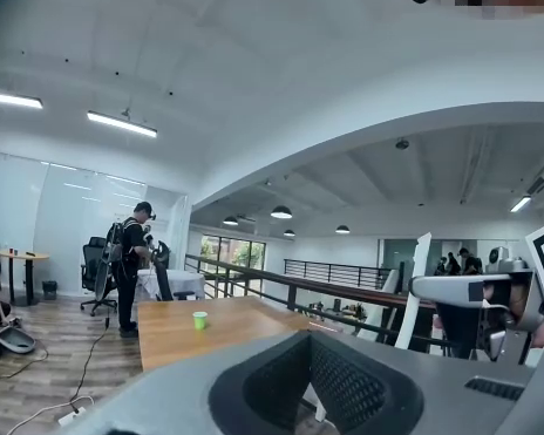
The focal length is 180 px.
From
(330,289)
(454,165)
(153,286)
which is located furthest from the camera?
(454,165)

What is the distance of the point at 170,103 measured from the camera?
9.920 feet

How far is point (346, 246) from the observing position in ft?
23.005

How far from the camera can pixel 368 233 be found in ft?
20.962

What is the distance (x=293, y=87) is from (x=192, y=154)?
3.038 meters

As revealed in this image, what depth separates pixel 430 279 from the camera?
13.0 centimetres

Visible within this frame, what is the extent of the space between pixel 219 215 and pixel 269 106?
551.5 cm

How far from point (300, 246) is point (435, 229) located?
19.727 feet

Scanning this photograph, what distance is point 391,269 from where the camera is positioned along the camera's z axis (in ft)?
18.708

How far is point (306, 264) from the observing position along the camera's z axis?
26.864ft

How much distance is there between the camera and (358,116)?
122.0cm

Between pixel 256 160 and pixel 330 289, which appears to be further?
pixel 256 160

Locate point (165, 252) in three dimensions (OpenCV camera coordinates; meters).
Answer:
(-0.954, 0.285, 1.492)

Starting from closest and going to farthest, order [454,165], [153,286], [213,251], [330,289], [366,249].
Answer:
[330,289], [153,286], [454,165], [366,249], [213,251]

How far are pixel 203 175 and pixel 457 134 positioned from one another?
531.8 cm

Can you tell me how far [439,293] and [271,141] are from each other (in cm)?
222.3

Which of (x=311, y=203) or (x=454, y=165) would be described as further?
(x=311, y=203)

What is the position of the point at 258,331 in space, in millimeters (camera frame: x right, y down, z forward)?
(-93, 606, 841)

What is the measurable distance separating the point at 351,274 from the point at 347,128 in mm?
6832

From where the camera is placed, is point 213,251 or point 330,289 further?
point 213,251

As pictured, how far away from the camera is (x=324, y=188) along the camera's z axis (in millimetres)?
5635

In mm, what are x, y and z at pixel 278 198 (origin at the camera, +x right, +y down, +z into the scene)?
(246, -754, 7119)

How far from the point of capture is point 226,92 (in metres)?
2.803
